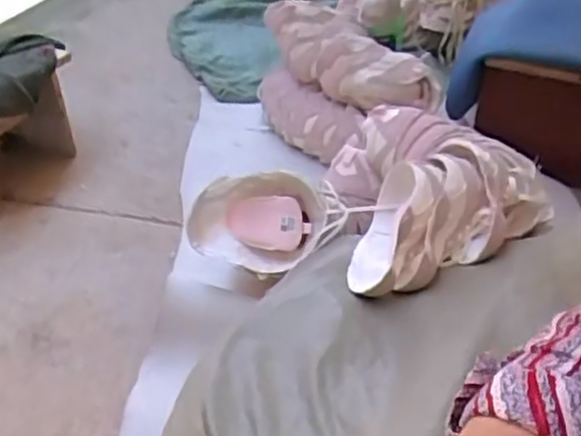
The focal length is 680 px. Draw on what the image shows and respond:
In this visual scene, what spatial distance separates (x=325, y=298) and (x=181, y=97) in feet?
3.88

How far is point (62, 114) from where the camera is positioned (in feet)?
4.78

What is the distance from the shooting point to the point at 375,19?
1756 mm

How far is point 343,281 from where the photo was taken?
88.2cm

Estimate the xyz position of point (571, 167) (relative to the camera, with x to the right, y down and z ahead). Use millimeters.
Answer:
(648, -117, 1597)

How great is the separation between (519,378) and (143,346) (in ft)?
2.73

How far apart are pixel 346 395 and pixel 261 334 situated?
0.13m

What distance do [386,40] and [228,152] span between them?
1.649ft

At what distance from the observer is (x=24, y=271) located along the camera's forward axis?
116.7 cm

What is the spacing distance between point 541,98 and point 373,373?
97.6cm

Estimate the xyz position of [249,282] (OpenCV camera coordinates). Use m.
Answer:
(-0.064, 0.100, 1.044)

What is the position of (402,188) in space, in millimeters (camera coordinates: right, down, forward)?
(169, -45, 1031)

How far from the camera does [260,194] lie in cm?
105.0

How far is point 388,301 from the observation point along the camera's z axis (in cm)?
86.2

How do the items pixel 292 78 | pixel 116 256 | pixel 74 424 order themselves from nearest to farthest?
1. pixel 74 424
2. pixel 116 256
3. pixel 292 78

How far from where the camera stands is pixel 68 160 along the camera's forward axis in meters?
1.53

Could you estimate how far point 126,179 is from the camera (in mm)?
1445

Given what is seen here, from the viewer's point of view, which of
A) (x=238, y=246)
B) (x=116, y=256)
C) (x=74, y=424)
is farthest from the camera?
(x=116, y=256)

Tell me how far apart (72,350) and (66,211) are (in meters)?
0.42

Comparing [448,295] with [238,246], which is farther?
[238,246]

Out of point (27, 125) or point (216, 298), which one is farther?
point (27, 125)

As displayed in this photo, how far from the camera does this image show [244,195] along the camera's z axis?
1043 millimetres

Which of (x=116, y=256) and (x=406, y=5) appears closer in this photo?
(x=116, y=256)
